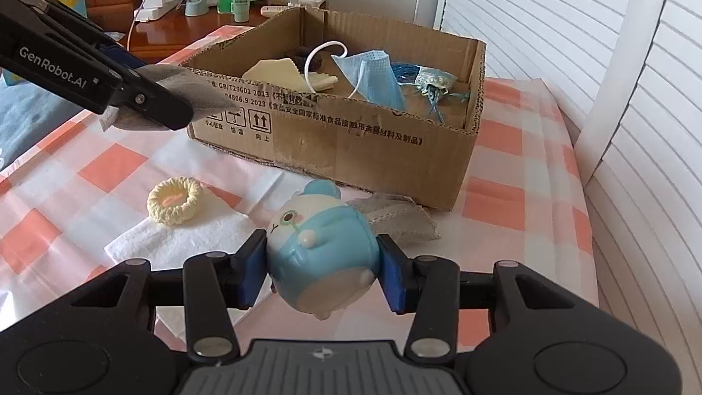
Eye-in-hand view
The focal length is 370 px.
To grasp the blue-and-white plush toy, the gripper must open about 1.6 inches.
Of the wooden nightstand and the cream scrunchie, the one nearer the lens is the cream scrunchie.
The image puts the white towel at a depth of 9.5 inches.
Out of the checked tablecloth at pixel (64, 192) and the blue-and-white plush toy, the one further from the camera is the checked tablecloth.
